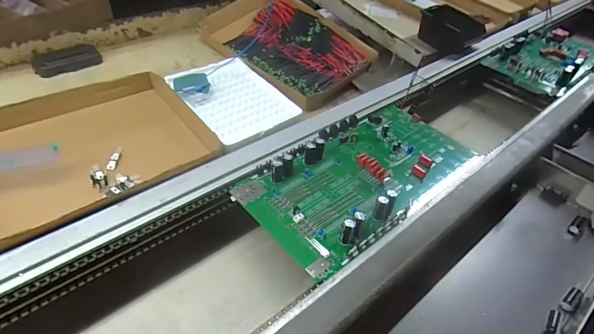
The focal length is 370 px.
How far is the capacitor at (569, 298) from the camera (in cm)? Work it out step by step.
Endpoints: (578, 288), (564, 311)
True span ≈ 3.4 cm
Span in the image = √((578 − 564)² + (311 − 288)²) = 27 px
Distance from the camera = focal length × true span / span in the image = 370 × 3.4 / 27 = 46.6 cm
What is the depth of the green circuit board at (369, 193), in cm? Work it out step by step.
Endpoints: (278, 244), (429, 125)
True span ≈ 27.9 cm
Span in the image = √((429 − 278)² + (244 − 125)²) = 192 px
Distance from the camera = focal length × true span / span in the image = 370 × 27.9 / 192 = 53.8 cm
